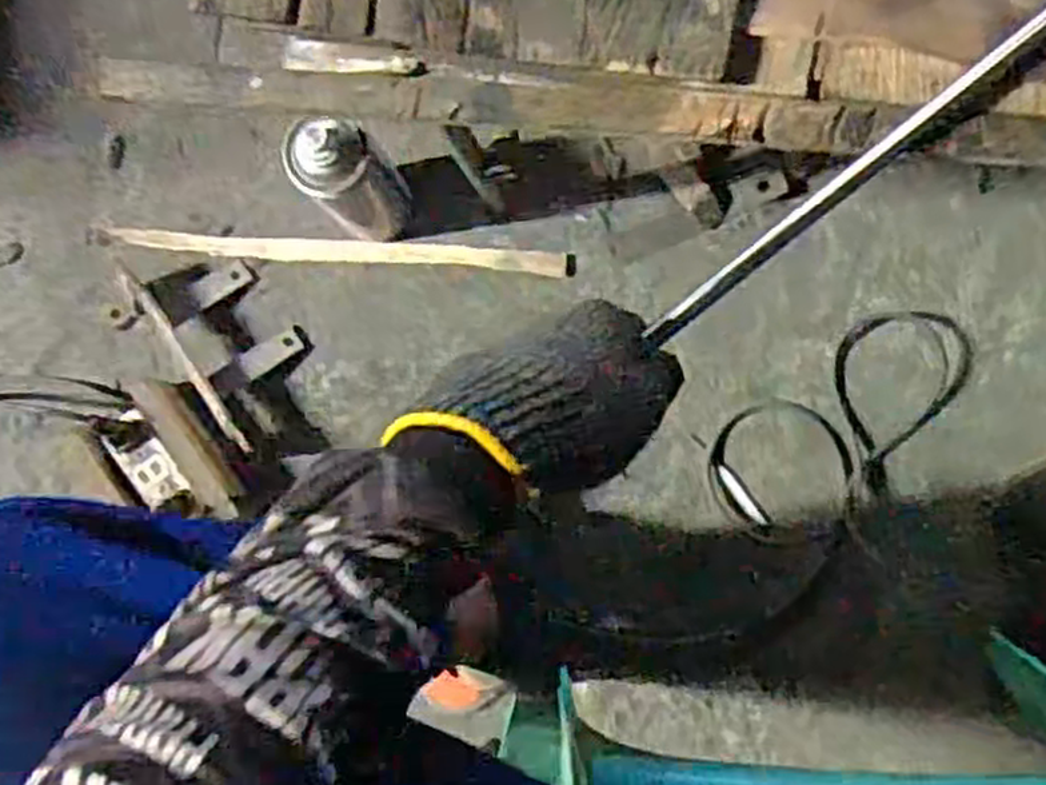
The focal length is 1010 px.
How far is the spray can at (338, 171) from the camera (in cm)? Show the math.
Edges: (291, 125), (409, 224)
Real span ~ 11.7 cm
Span in the image = sqrt((409 - 291)**2 + (224 - 125)**2) = 154 px
Distance = focal length * real span / span in the image = 1010 * 11.7 / 154 = 76.7 cm
